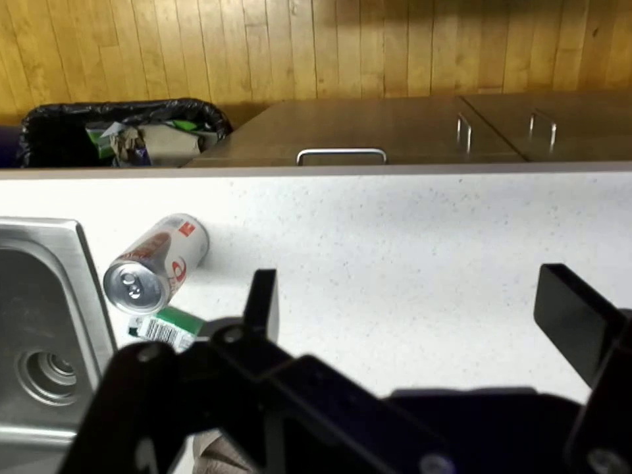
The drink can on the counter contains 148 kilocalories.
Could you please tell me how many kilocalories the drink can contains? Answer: The drink can contains 148 kilocalories.
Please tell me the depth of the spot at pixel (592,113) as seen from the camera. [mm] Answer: 796 millimetres
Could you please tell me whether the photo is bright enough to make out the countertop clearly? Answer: Yes, the countertop is brightly lit and easy to make out.
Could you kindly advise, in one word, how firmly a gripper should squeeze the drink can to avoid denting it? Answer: Gently
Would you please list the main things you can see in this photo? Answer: I can see a can, a green and white item with a barcode, a metal sink, a white countertop, cabinets with handles, a bin with a black liner, a wooden floor and parts of a black gripper.
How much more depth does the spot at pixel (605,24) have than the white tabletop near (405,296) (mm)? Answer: 622 millimetres
